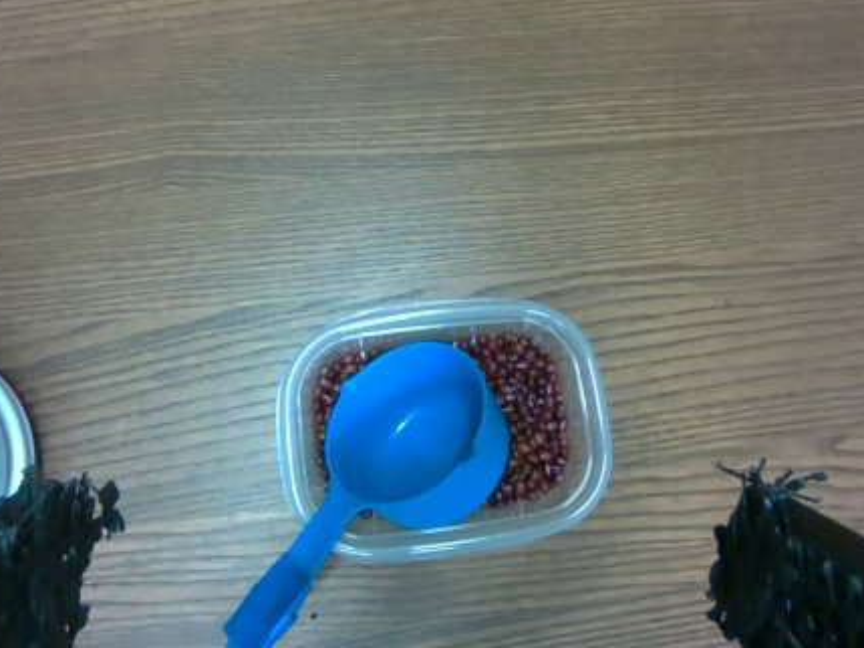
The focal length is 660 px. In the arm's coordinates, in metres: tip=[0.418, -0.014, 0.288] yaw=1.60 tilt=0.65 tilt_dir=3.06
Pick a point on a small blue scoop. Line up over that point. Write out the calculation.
Small blue scoop: pixel (417, 435)
Where the gripper would land: (382, 457)
Gap right in the picture ≈ 0.014 m
Gap up in the picture ≈ 0.010 m
Picture right, in the arm's axes = (cos(yaw), sin(yaw)) = (cos(1.60), sin(1.60)) = (-0.029, 1.000)
Picture up, in the arm's axes = (-sin(yaw), cos(yaw)) = (-1.000, -0.029)
Move = gap right × picture right + gap up × picture up = 0.014 × (-0.029, 1.000) + 0.010 × (-1.000, -0.029) = (-0.010, 0.014) m
Target = tip + move = (0.418, -0.014) + (-0.010, 0.014) = (0.408, 0.000) m
Distance to move = √((-0.010)² + 0.014²) = 0.017 m
Lined up before moving (within 0.02 m)? 0.017 < 0.02, so yes
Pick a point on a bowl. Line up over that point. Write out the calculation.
Bowl: pixel (387, 327)
Where the gripper would land: (382, 457)
Gap right in the picture ≈ 0.002 m
Gap up in the picture ≈ 0.062 m
Picture right, in the arm's axes = (cos(yaw), sin(yaw)) = (cos(1.60), sin(1.60)) = (-0.029, 1.000)
Picture up, in the arm's axes = (-sin(yaw), cos(yaw)) = (-1.000, -0.029)
Move = gap right × picture right + gap up × picture up = 0.002 × (-0.029, 1.000) + 0.062 × (-1.000, -0.029) = (-0.062, 0.000) m
Target = tip + move = (0.418, -0.014) + (-0.062, 0.000) = (0.356, -0.014) m
Distance to move = √((-0.062)² + 0.000²) = 0.062 m
Lined up before moving (within 0.02 m)? 0.062 ≥ 0.02, so no
